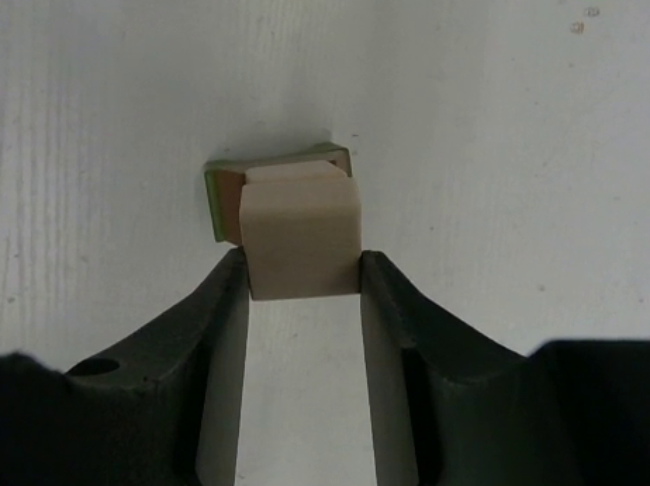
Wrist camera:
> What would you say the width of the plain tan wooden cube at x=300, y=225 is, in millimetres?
32mm.
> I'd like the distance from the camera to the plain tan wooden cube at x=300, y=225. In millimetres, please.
148mm.
